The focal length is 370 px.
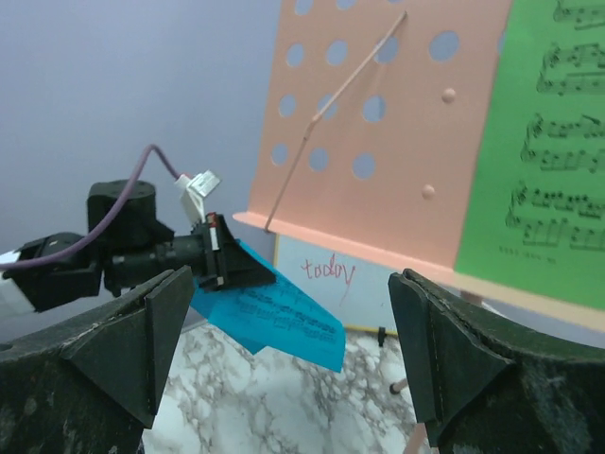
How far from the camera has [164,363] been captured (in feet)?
0.409

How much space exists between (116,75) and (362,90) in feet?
1.733

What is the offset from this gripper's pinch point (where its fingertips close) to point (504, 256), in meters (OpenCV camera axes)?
(0.127, -0.003, 0.074)

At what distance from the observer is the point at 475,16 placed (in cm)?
23.2

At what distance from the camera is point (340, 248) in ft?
0.918

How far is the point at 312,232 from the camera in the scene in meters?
0.308

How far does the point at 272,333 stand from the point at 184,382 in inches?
13.09

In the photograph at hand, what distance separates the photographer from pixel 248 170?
82.1 cm

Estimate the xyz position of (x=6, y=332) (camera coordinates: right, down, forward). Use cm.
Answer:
(-58.1, 19.9, 71.0)

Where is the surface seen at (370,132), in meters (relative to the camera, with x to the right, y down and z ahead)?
(0.048, -0.072, 0.277)

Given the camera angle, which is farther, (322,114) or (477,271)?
(322,114)

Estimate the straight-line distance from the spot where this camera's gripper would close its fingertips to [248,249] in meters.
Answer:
0.371

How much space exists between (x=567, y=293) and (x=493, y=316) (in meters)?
0.149

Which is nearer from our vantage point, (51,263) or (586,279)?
(586,279)

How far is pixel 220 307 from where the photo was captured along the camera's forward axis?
0.486 m

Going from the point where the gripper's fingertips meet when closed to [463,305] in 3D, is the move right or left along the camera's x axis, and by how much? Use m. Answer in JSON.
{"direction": "right", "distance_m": 0.049}

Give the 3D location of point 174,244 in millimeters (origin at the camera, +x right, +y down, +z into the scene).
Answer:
(-160, 18, 453)

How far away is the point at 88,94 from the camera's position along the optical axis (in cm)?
61.7

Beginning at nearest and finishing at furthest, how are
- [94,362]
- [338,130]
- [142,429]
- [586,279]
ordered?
[94,362]
[142,429]
[586,279]
[338,130]

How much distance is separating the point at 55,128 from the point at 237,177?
0.341m

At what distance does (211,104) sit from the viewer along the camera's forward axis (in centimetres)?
72.5

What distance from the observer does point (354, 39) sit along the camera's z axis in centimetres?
28.3

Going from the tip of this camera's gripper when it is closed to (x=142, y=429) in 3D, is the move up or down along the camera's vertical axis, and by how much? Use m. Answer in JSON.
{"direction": "down", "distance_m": 0.039}

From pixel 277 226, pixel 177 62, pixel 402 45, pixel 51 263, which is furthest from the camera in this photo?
pixel 177 62

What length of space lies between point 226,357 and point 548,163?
71.0 cm

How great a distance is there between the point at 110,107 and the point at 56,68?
0.091m
